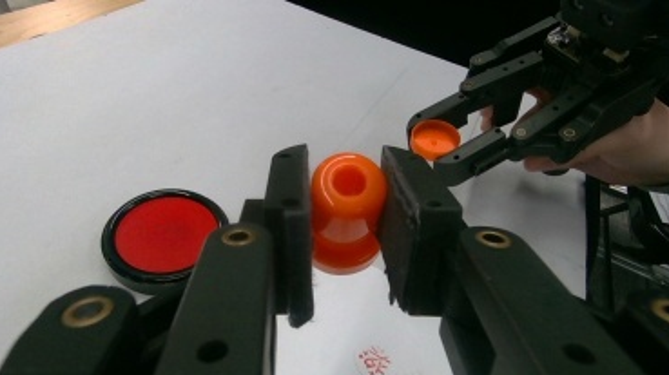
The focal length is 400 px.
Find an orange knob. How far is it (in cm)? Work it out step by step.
Position in the image: (347, 178)
Edge pixels: (349, 153), (349, 272)
Size in pixels = 272 − 153 = 119 px
Physical size ≈ 3.2 cm
Distance from the camera = focal length × physical size / size in pixels = 400 × 3.2 / 119 = 10.8 cm
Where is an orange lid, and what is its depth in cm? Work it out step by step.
Position in the image: (436, 138)
Edge pixels: (410, 140), (459, 140)
Size in pixels = 459 − 410 = 49 px
Physical size ≈ 2.7 cm
Distance from the camera = focal length × physical size / size in pixels = 400 × 2.7 / 49 = 22.0 cm
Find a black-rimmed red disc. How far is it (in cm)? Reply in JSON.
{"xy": [158, 229], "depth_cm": 22.1}
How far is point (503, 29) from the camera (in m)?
0.505
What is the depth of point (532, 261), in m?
0.068
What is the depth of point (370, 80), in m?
0.404
